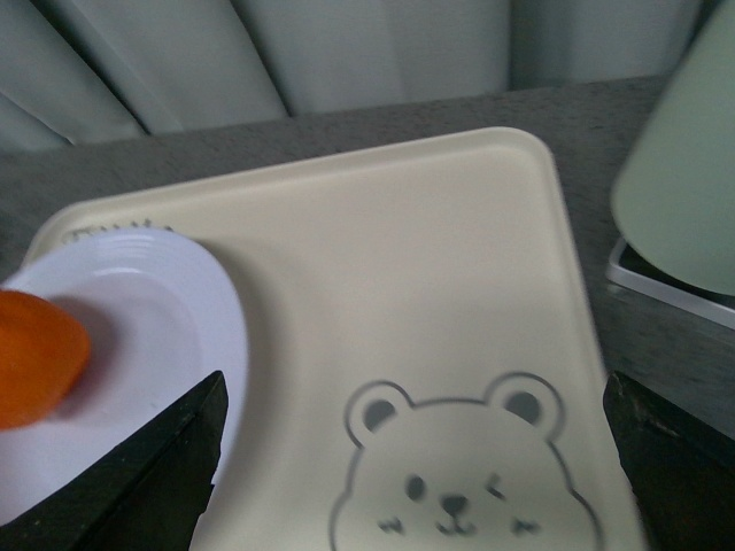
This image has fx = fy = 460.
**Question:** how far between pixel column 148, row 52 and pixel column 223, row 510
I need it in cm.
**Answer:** 28.6

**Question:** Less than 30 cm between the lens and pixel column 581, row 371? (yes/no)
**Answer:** yes

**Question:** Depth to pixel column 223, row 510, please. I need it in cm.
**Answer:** 21.8

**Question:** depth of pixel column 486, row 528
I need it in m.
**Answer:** 0.187

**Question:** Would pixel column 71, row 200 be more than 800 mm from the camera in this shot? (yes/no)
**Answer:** no

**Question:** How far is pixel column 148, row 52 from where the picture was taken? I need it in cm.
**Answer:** 30.2

